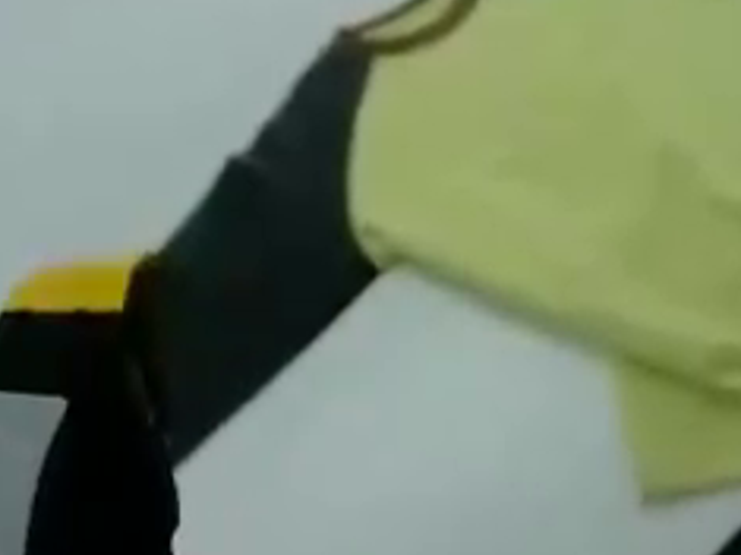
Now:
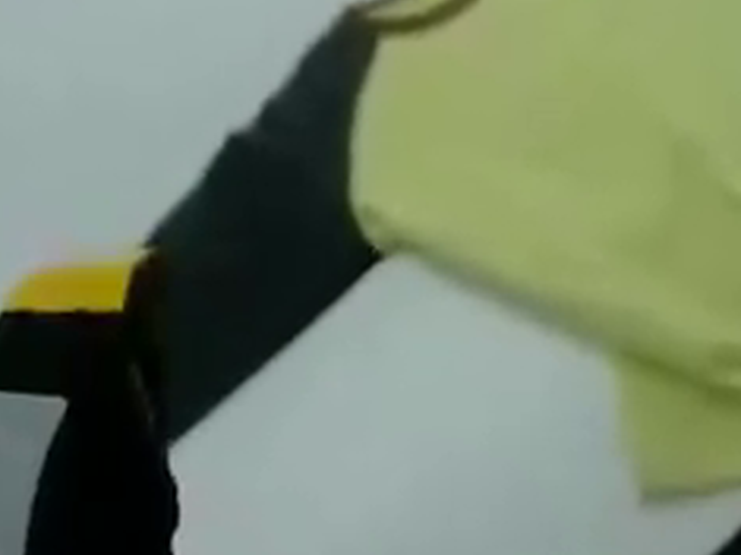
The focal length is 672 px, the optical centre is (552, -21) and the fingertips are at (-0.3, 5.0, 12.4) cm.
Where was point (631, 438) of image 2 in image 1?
[631, 442]
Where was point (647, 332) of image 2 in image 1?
[644, 337]
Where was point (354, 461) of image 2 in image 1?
[359, 470]
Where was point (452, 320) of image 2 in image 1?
[451, 331]
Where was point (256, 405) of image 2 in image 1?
[263, 419]
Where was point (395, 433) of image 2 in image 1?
[399, 442]
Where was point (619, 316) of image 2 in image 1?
[615, 323]
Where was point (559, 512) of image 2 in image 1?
[563, 515]
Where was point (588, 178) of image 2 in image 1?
[579, 189]
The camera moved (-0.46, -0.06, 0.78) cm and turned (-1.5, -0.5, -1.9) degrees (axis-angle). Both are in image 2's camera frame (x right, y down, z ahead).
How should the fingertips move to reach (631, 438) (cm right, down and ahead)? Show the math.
Match in image 1: (631, 442)
Lens distortion: too large to triangulate
Estimated depth ≈ 23.7 cm
Right of the camera ≈ 3.4 cm
Down from the camera ≈ 19.7 cm
From the fingertips = (right, down, depth) - fingertips = (3.4, 19.7, 23.7) - (-0.3, 5.0, 12.4) = (3.7, 14.7, 11.3) cm
If I closed now, would that point be between the fingertips? no
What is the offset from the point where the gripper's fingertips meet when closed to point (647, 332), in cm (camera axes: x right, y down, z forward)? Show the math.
Match in image 1: (644, 337)
Lens distortion: too large to triangulate
Estimated depth ≈ 27.5 cm
Right of the camera ≈ 4.4 cm
Down from the camera ≈ 16.2 cm
From the fingertips = (right, down, depth) - fingertips = (4.4, 16.2, 27.5) - (-0.3, 5.0, 12.4) = (4.7, 11.2, 15.1) cm
If I closed now, would that point be between the fingertips? no
